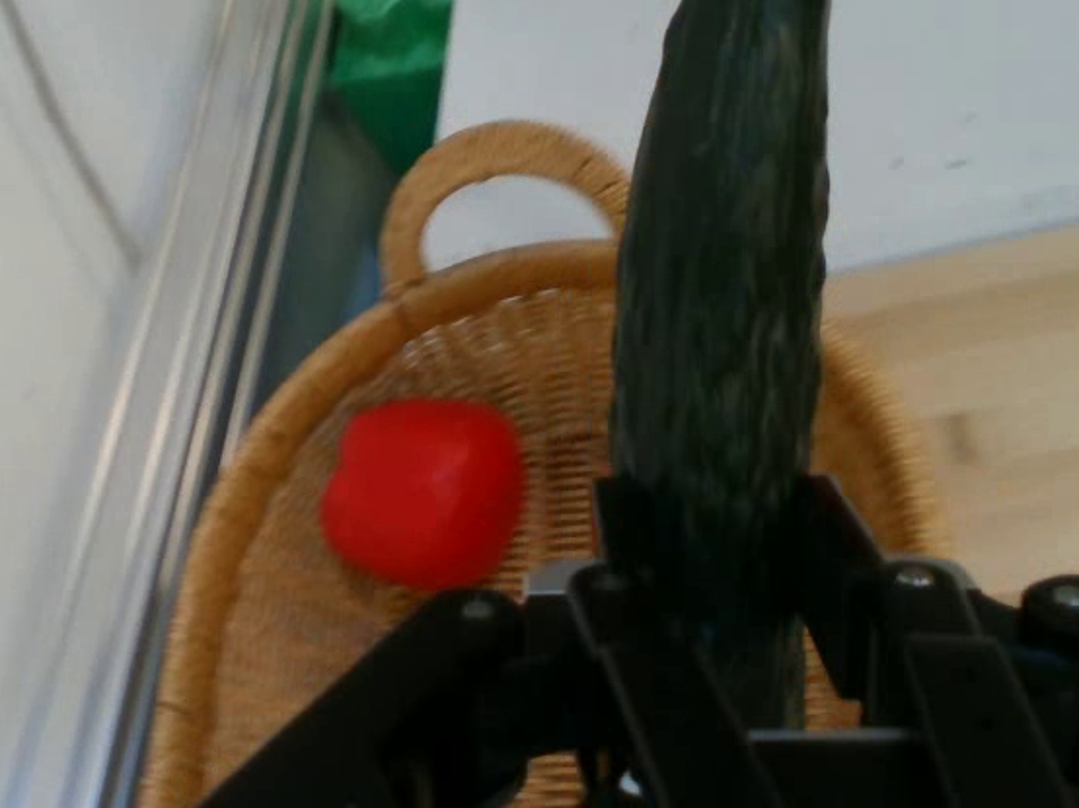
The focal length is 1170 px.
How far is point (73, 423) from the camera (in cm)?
60.9
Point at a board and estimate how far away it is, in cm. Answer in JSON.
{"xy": [986, 402], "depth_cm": 43.7}
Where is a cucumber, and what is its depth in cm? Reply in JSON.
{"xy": [735, 265], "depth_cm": 16.1}
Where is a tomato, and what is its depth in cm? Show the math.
Location: (421, 489)
Endpoints: (398, 584), (453, 399)
Span in the image = sqrt((453 - 398)**2 + (584 - 399)**2) = 193 px
Actual span ~ 7.0 cm
Distance = focal length * actual span / span in the image = 1170 * 7.0 / 193 = 42.4 cm
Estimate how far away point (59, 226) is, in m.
0.64
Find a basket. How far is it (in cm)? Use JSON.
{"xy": [295, 516], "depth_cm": 46.6}
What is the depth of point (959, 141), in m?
0.50
